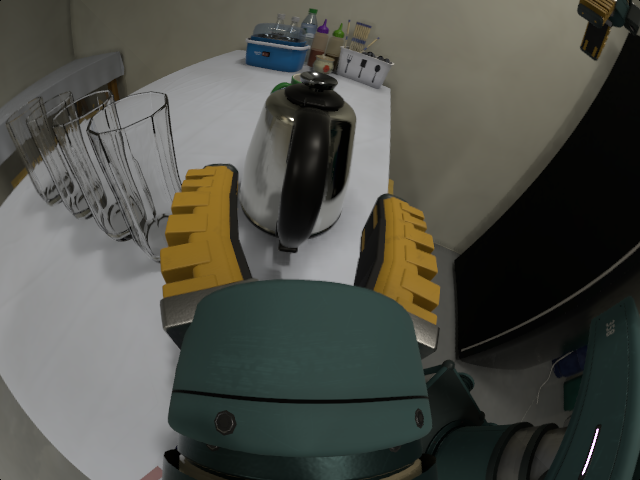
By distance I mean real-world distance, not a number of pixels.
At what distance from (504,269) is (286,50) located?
1.240 meters

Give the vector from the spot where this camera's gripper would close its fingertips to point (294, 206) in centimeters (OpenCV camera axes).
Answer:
(-1.0, -1.0, 4.4)

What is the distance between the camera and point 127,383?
0.139 meters

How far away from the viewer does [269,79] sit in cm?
57.8

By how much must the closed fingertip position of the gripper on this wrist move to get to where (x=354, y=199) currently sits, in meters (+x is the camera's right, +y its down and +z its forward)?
(0.057, -0.045, 0.223)

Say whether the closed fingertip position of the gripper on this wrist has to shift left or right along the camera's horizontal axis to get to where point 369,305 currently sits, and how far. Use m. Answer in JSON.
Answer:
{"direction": "right", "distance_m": 0.017}

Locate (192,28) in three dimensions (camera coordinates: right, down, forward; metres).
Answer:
(-0.612, -1.016, 0.718)

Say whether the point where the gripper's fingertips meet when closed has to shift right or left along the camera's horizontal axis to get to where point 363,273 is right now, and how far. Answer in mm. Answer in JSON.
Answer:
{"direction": "right", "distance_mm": 25}

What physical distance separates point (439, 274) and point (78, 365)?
1.504m

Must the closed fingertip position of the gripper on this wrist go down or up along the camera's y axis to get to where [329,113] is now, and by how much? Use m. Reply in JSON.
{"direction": "up", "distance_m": 0.096}

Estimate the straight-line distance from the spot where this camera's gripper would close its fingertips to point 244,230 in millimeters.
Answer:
169

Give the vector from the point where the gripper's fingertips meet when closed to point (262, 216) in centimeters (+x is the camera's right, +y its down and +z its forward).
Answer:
(-5.4, -1.2, 13.6)

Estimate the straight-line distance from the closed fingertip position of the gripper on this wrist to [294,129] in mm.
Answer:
80

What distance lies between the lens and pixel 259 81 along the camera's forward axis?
555 mm

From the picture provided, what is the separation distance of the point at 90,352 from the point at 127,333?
53 millimetres

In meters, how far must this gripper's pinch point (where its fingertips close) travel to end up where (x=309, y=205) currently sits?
0.046

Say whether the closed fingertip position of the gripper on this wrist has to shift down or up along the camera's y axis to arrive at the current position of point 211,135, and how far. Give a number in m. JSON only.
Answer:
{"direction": "up", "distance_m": 0.167}

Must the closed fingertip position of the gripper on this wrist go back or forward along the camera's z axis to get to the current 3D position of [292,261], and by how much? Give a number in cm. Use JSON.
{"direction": "forward", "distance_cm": 14.1}

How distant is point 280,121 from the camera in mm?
184

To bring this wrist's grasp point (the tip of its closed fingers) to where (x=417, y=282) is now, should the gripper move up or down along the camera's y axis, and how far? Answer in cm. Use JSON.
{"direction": "down", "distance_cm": 2.8}
